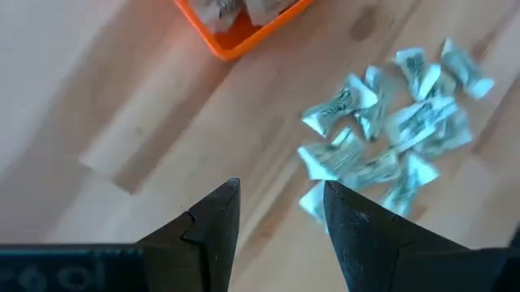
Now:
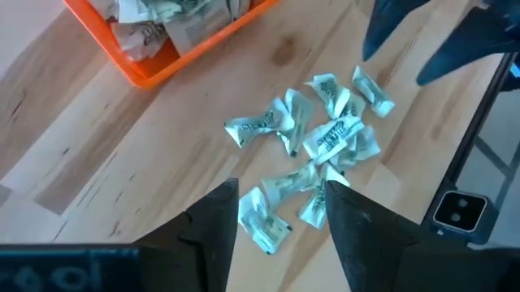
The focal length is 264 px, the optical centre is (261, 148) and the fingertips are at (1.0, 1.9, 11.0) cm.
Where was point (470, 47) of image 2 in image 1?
out of view
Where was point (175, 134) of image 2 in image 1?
[247, 114]
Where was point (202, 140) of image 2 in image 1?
[276, 122]
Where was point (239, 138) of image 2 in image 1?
[320, 128]
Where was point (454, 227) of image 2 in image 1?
out of view
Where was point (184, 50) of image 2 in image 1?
[260, 20]
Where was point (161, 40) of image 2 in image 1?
[235, 11]
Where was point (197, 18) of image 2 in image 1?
out of view
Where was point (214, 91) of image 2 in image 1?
[288, 67]
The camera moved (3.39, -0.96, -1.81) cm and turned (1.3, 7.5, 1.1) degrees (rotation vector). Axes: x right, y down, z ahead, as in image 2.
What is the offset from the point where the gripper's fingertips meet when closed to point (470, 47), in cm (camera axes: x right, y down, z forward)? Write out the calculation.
In image 1: out of view, so can't triangulate
Depth by eye ≈ 21.9 cm
Right of the camera ≈ 17.5 cm
Down from the camera ≈ -8.5 cm
Offset = (right, down, depth) - fingertips = (17.5, -8.5, 21.9) - (1.0, 1.9, 11.0) = (16.5, -10.4, 10.9) cm
Is that point where the fingertips would close? no
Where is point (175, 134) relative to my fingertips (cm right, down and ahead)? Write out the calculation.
In image 1: (247, 114)
Lens distortion: small
With the camera's turn undone = (247, 114) rotated by (-1.3, -7.5, -1.1) degrees = (211, 120)
Disparity in x = 211 - 175 = 36 px
Pixels from centre = 211 - 261 = -50 px
Depth = (focal length × move right - pixels from centre × move ahead) / disparity = (264 × 3.39 - (-50) × (-1.81)) / 36 = (894.96 - 90.5) / 36 = 804.46 / 36 = 22.3 cm
Right of the camera = (x - centre x) × depth / focal length = (175 - 261) × 22.3 / 264 = -7.3 cm
Down from the camera = (y - centre y) × depth / focal length = (134 - 148) × 22.3 / 264 = -1.2 cm
Offset = (right, down, depth) - fingertips = (-7.3, -1.2, 22.3) - (1.0, 1.9, 11.0) = (-8.3, -3.1, 11.3) cm
Is that point where the fingertips would close? no
